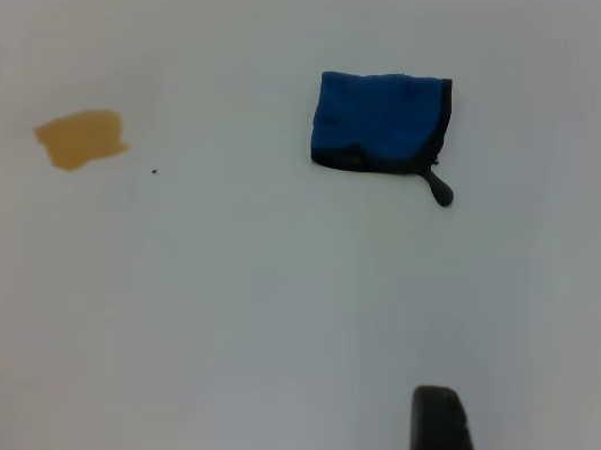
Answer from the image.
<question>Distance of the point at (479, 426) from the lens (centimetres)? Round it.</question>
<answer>47 cm</answer>
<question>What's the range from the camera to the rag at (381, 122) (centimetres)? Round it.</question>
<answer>61 cm</answer>
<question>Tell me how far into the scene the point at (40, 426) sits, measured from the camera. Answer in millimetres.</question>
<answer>480 mm</answer>
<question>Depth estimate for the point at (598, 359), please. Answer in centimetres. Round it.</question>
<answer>49 cm</answer>
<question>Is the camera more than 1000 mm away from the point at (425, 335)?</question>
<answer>no</answer>
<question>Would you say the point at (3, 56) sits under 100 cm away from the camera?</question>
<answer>yes</answer>
